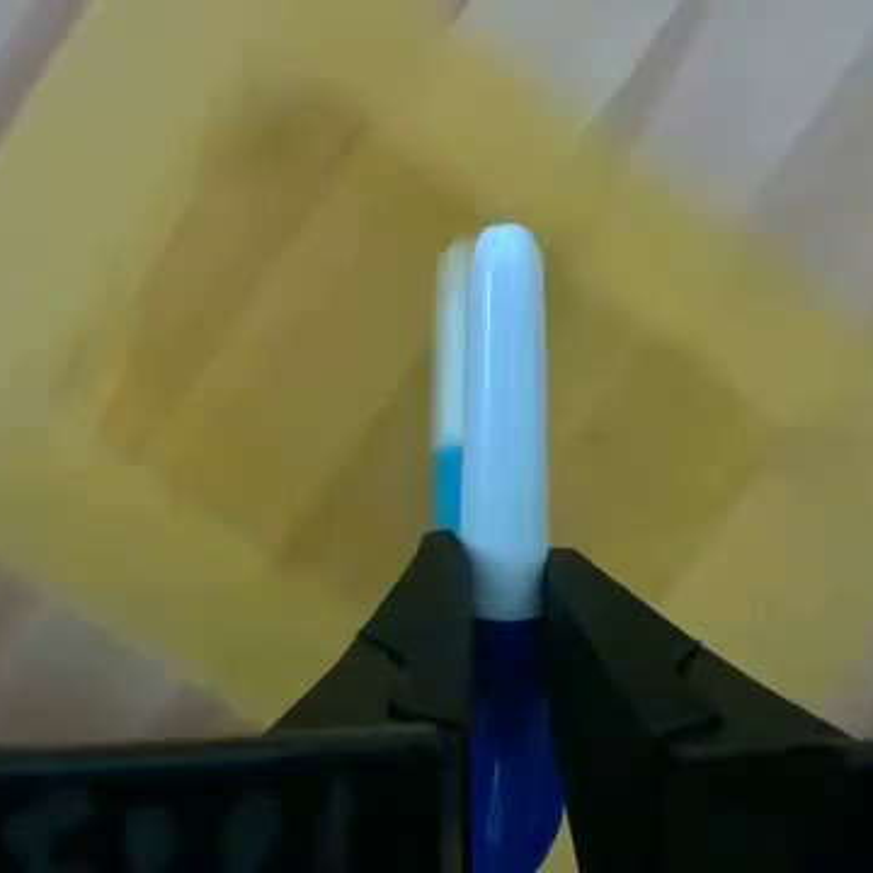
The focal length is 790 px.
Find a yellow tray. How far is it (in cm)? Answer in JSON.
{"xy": [141, 391], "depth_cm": 20.7}
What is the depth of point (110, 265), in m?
0.20
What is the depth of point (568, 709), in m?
0.08
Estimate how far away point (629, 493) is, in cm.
21.4
